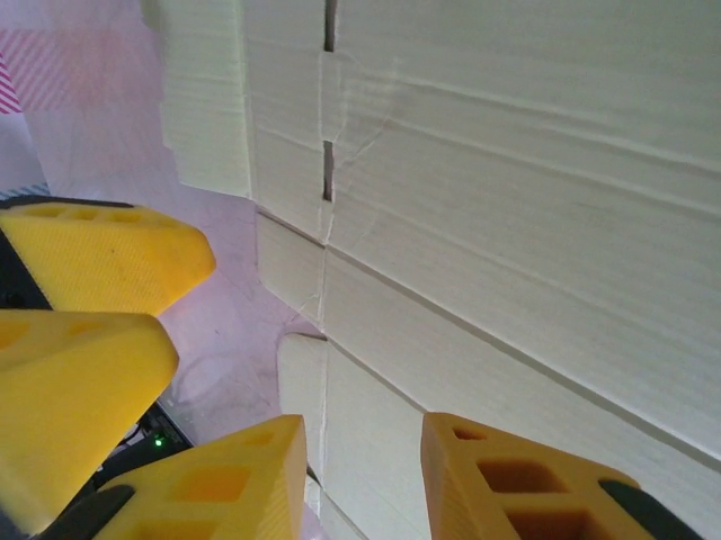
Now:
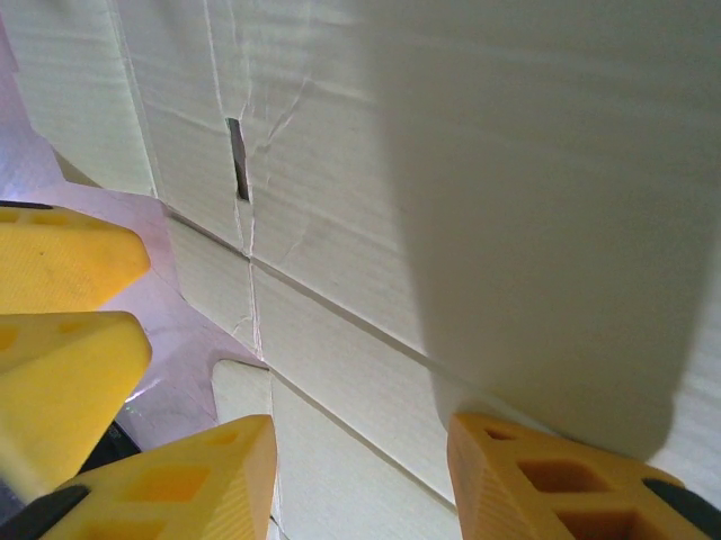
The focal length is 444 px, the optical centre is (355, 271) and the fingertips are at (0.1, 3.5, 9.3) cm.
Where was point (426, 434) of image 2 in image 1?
[452, 381]
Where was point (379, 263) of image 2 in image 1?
[428, 247]
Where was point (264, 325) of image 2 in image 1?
[328, 301]
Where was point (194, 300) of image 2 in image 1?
[270, 283]
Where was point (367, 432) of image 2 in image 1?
[408, 386]
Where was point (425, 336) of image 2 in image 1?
[458, 301]
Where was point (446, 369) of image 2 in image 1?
[473, 326]
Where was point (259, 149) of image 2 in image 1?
[345, 163]
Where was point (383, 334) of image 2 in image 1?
[427, 301]
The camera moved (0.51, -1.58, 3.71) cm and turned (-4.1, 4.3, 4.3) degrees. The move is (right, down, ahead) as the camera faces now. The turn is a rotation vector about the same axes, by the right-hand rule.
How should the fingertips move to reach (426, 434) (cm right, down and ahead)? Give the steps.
Match in image 1: (452, 381)
Lens distortion: small
Corrected for the turn = (452, 381) rotated by (4.1, -4.3, -4.3) degrees = (423, 340)
Parallax in y = 340 − 434 = -94 px
Pixels from centre = 340 − 271 = 69 px
Depth = (focal length × move down − pixels from centre × move ahead) ÷ parallax = (444 × (-1.58) − 69 × 3.71) ÷ (-94) = (-701.52 − 255.99) ÷ (-94) = -957.51 ÷ (-94) = 10.2 cm
Right of the camera = (x − centre x) × depth ÷ focal length = (426 − 355) × 10.2 ÷ 444 = 1.6 cm
Down from the camera = (y − centre y) × depth ÷ focal length = (434 − 271) × 10.2 ÷ 444 = 3.7 cm
From the fingertips = (right, down, depth) − fingertips = (1.6, 3.7, 10.2) − (0.1, 3.5, 9.3) = (1.5, 0.2, 0.9) cm
Would closing now pinch that exact spot? maybe
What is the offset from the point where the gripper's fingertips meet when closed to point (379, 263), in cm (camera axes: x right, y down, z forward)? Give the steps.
Match in image 1: (428, 247)
Lens distortion: small
Corrected for the turn = (428, 247) rotated by (4.1, -4.3, -4.3) degrees = (391, 211)
Parallax in y = 211 − 263 = -52 px
Pixels from centre = 211 − 271 = -60 px
Depth = (focal length × move down − pixels from centre × move ahead) ÷ parallax = (444 × (-1.58) − (-60) × 3.71) ÷ (-52) = (-701.52 − (-222.6)) ÷ (-52) = -478.92 ÷ (-52) = 9.2 cm
Right of the camera = (x − centre x) × depth ÷ focal length = (379 − 355) × 9.2 ÷ 444 = 0.5 cm
Down from the camera = (y − centre y) × depth ÷ focal length = (263 − 271) × 9.2 ÷ 444 = -0.2 cm
From the fingertips = (right, down, depth) − fingertips = (0.5, -0.2, 9.2) − (0.1, 3.5, 9.3) = (0.4, -3.7, -0.1) cm
Would closing now pinch that exact spot? no
